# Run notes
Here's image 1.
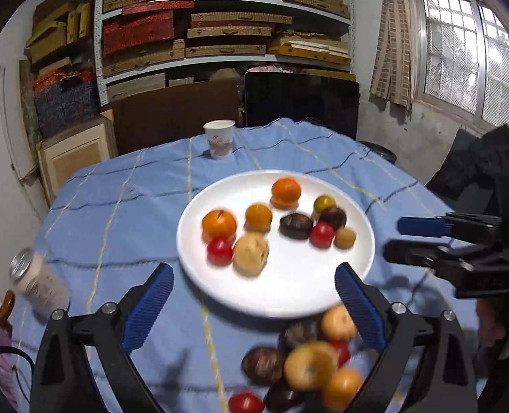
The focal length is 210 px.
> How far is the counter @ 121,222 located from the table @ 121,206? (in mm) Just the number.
54
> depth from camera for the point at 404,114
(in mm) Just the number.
1141
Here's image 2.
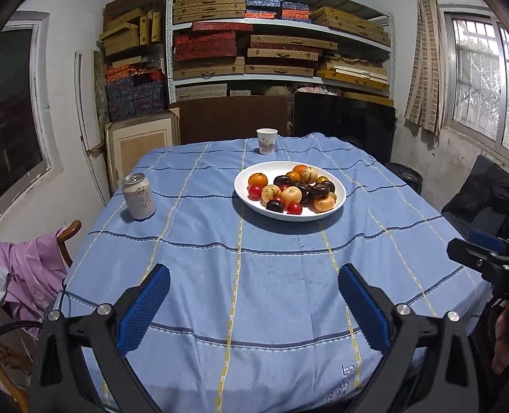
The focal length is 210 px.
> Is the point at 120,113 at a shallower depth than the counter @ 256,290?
No.
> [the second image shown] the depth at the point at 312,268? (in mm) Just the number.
309
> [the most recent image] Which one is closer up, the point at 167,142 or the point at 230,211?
point at 230,211
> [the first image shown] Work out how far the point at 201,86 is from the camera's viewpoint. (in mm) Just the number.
1114
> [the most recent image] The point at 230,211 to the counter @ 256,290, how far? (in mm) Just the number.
202
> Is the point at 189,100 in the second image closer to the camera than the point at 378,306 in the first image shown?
No.
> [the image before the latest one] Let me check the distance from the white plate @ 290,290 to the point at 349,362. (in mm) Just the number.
106
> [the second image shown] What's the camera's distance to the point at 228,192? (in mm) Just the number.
500
